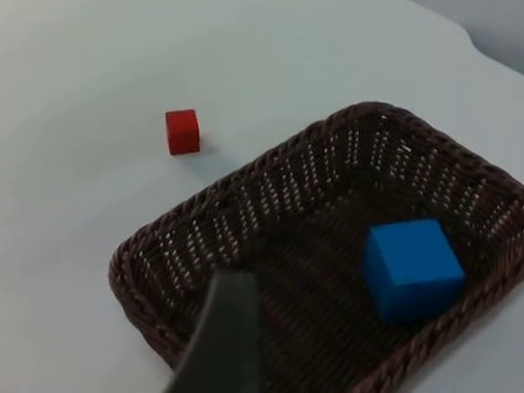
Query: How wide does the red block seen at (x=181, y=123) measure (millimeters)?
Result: ~28 mm
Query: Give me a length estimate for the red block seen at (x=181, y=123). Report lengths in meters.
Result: ~0.040 m
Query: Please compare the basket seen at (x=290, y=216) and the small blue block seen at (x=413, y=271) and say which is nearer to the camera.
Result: The small blue block
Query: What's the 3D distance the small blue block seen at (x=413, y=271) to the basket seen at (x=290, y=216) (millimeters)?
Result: ~125 mm
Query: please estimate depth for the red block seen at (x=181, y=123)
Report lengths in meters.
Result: ~0.686 m
